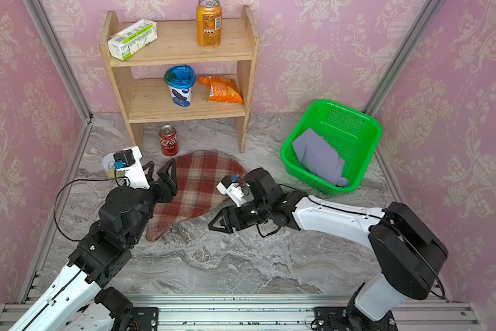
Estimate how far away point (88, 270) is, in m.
0.493
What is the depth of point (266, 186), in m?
0.693
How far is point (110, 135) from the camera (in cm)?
116.8
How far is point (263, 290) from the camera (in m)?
0.809
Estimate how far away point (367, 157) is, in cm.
98.1
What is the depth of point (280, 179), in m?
1.030
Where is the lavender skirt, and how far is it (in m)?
(318, 156), 0.996 m
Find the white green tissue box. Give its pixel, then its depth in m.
(132, 39), 0.747 m
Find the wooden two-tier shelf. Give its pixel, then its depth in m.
(142, 101), 0.973 m
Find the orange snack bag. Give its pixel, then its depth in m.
(221, 90), 0.918 m
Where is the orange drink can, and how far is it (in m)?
(210, 23), 0.724 m
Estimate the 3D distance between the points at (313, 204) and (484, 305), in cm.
56.5
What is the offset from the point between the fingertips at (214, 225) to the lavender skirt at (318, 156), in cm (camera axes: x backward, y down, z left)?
-17.1, -18.5, -35.6
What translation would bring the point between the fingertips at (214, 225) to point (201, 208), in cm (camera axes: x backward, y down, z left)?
-9.7, -2.5, 4.0
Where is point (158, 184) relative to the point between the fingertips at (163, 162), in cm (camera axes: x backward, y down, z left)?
10.9, 3.8, -0.8
